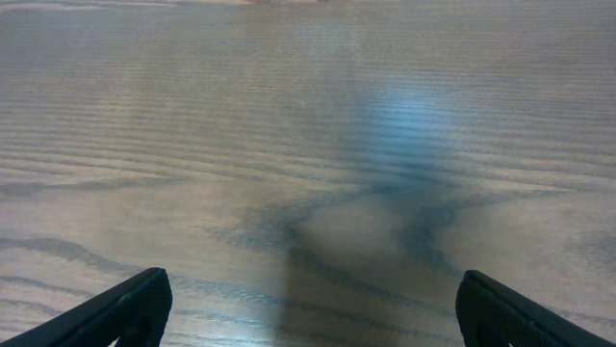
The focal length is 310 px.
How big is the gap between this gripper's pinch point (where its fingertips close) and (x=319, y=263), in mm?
101

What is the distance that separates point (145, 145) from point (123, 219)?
0.06 metres

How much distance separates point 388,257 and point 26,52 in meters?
0.37

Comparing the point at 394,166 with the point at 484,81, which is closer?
the point at 394,166

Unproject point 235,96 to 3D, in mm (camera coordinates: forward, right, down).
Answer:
(251, -60, -62)

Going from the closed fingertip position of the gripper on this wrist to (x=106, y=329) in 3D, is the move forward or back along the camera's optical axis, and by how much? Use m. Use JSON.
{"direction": "back", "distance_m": 0.027}

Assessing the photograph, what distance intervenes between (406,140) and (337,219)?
0.07 m

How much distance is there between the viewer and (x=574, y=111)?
0.22 metres

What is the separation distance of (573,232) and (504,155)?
2.34 inches

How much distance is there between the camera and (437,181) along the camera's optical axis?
0.21 m

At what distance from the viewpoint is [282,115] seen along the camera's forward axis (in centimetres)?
24.0

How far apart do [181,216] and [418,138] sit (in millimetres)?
173

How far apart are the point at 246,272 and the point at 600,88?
27.8cm

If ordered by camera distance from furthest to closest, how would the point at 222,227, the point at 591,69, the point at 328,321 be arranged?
the point at 591,69 > the point at 222,227 > the point at 328,321

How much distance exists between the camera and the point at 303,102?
0.24 meters

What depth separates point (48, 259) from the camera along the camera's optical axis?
0.21m

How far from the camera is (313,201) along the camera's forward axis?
21.0 centimetres

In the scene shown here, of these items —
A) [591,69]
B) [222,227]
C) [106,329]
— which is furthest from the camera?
[591,69]

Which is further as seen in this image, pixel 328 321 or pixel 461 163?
pixel 461 163

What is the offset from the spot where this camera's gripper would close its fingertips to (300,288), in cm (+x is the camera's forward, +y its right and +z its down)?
(9.3, -0.5, 3.6)

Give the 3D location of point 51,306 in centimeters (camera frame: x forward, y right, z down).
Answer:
(19.8, -16.6, 8.5)

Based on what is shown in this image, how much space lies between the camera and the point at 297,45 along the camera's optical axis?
0.874 feet

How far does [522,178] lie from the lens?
0.662ft

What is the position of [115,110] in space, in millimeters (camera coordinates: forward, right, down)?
(257, -162, -53)

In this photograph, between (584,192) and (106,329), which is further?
(584,192)

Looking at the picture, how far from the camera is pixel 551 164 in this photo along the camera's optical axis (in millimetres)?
204

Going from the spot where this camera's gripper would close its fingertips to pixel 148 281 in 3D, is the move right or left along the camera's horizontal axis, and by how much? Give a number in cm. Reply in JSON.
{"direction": "left", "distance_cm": 4.3}
